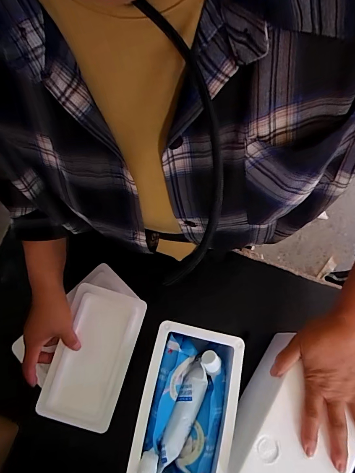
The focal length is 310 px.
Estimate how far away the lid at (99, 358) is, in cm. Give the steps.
Edges: (113, 291), (70, 425)
True size ≈ 23.7 cm
Size in pixels = √((113 − 70)² + (425 − 291)²) = 141 px
Depth = focal length × true size / size in pixels = 310 × 23.7 / 141 = 52.1 cm
